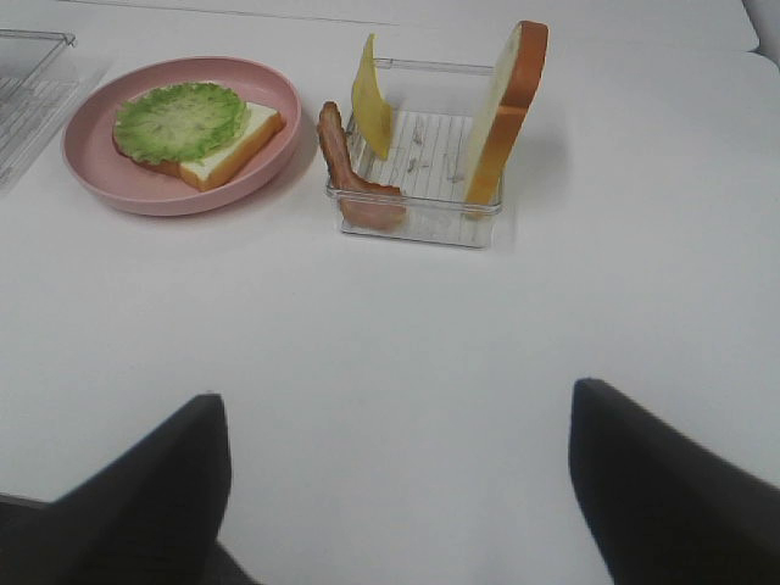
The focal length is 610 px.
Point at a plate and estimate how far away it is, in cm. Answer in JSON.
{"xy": [134, 189], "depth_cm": 51.5}
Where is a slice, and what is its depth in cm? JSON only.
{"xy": [500, 118], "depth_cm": 42.5}
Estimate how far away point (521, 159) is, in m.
0.547
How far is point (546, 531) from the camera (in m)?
0.339
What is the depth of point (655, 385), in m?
0.398
